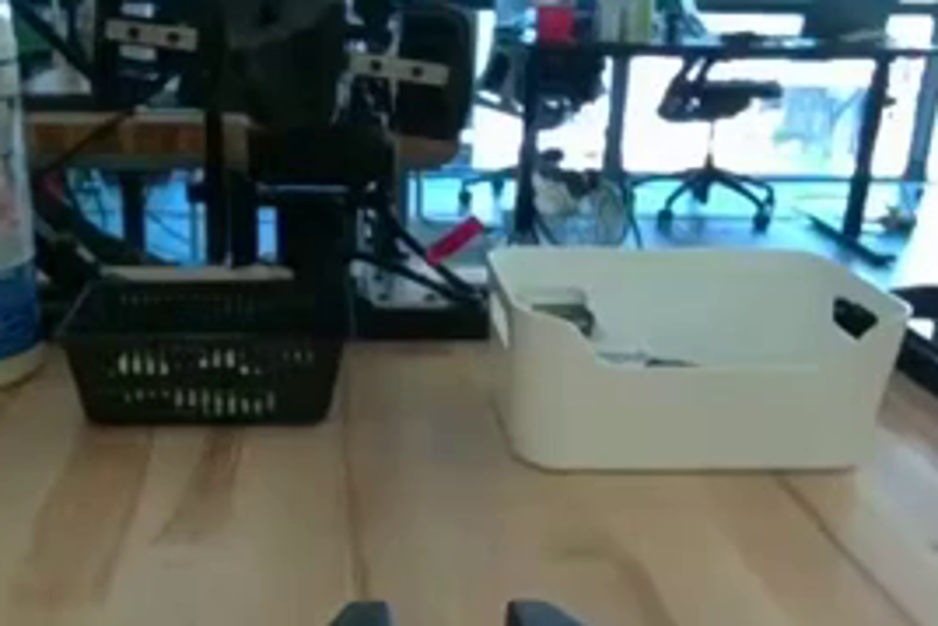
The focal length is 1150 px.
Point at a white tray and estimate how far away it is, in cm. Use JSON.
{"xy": [715, 382], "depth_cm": 54.0}
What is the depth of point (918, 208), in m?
4.403
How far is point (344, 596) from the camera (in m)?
0.452
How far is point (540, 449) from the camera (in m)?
0.562
